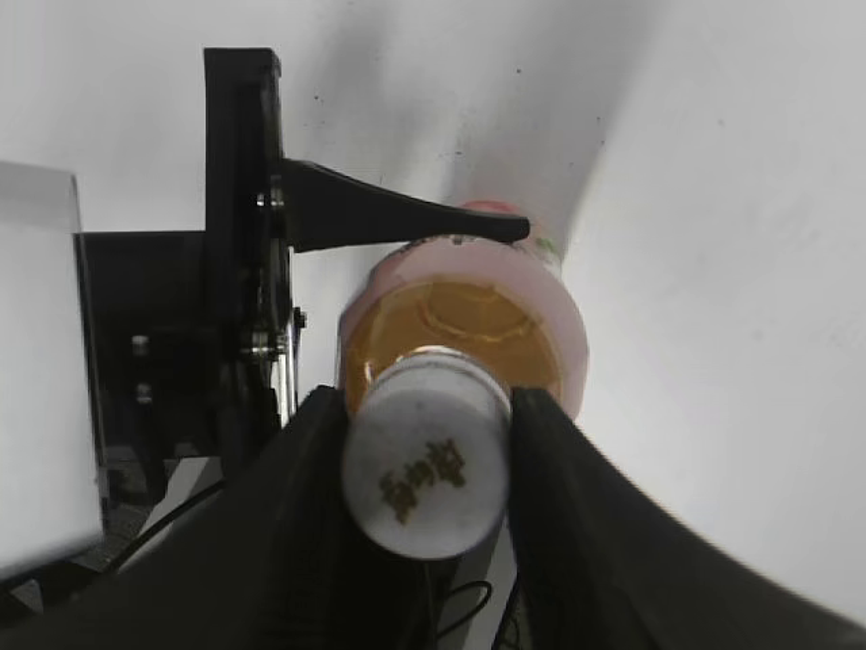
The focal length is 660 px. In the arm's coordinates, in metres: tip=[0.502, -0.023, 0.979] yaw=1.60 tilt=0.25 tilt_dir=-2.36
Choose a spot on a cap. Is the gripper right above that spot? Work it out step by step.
Cap: at (426, 474)
Going straight down, the gripper lands at: (430, 439)
Offset right in the image ≈ 0.002 m
Offset up in the image ≈ 0.000 m
Image right, in the arm's axes = (cos(yaw), sin(yaw)) = (cos(1.60), sin(1.60)) = (-0.029, 1.000)
Image up, in the arm's axes = (-sin(yaw), cos(yaw)) = (-1.000, -0.029)
Move = offset right × image right + offset up × image up = 0.002 × (-0.029, 1.000) + 0.000 × (-1.000, -0.029) = (0.000, 0.002) m
Target = tip + move = (0.502, -0.023) + (0.000, 0.002) = (0.502, -0.021) m
Distance to move = √(0.000² + 0.002²) = 0.002 m
Lined up (within 0.02 m)? 0.002 < 0.02, so yes
